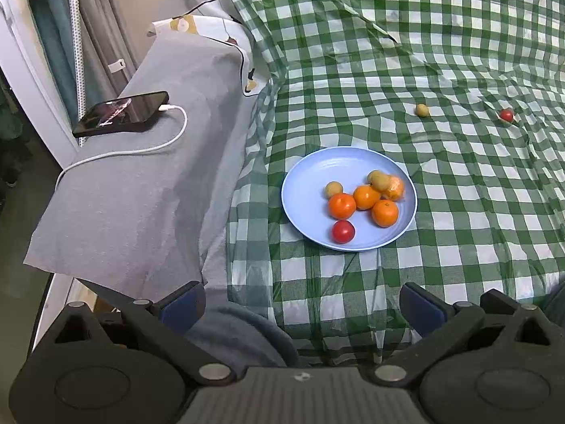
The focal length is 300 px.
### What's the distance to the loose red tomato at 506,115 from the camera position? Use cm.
Around 53.6 centimeters.

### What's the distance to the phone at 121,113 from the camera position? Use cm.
Around 34.9 centimeters.

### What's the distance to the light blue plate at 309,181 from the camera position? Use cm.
Around 46.3 centimeters.

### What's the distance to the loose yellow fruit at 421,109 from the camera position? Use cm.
Around 55.9 centimeters.

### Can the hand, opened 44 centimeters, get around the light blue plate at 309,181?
Yep.

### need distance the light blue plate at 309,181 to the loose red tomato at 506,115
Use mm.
Around 482 millimeters.

